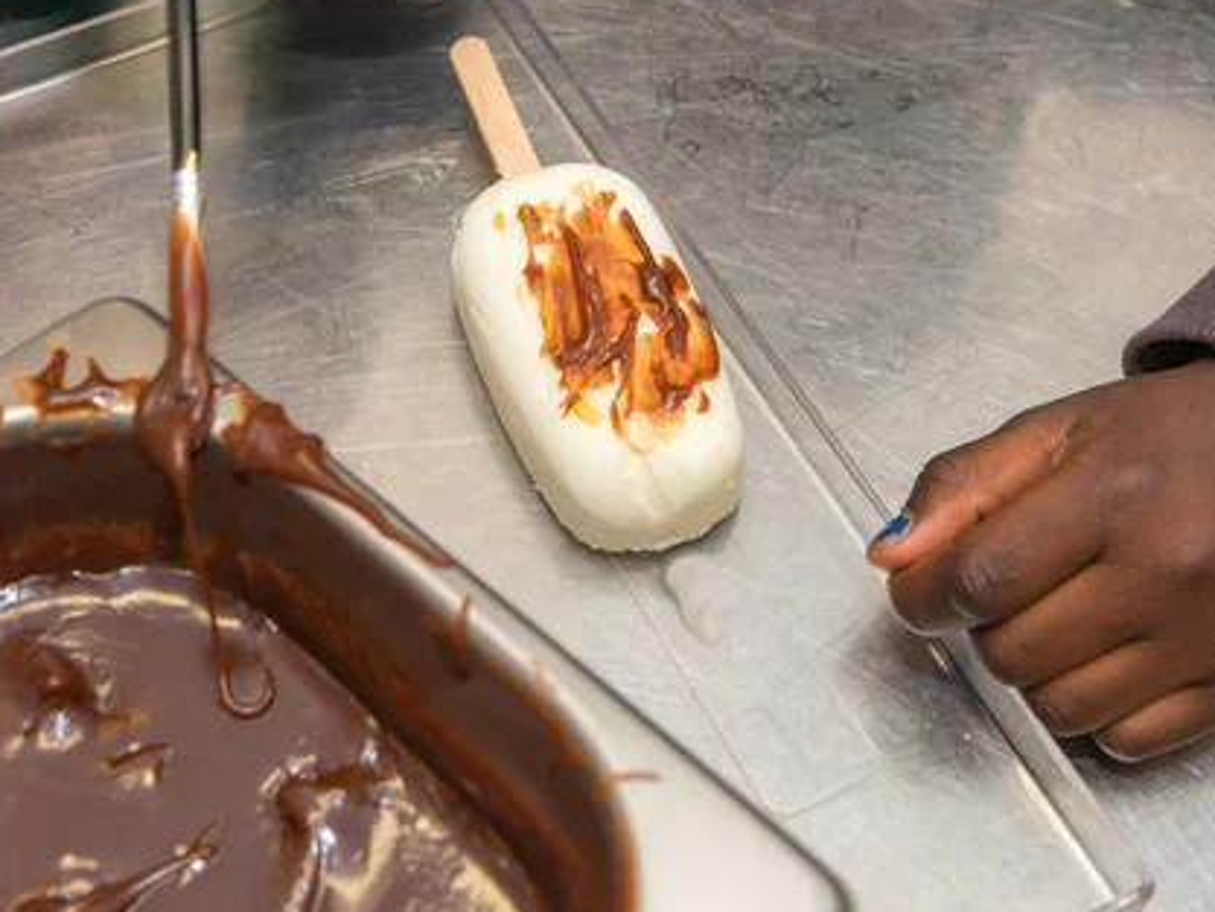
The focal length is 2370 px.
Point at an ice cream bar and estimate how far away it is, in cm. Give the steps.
Pixel: (598, 356)
Endpoints: (520, 176), (680, 540)
Apparent span = √((680 − 520)² + (540 − 176)²) = 398 px
True span ≈ 7.9 cm
Depth = focal length × true span ÷ apparent span = 2370 × 7.9 ÷ 398 = 47.0 cm
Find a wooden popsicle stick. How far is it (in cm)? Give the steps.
Pixel: (493, 109)
Endpoints: (464, 39), (523, 173)
Apparent span = √((523 − 464)² + (173 − 39)²) = 146 px
True span ≈ 3.3 cm
Depth = focal length × true span ÷ apparent span = 2370 × 3.3 ÷ 146 = 53.6 cm
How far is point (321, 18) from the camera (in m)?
0.577
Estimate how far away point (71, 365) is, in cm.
48.0
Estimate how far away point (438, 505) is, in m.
0.490
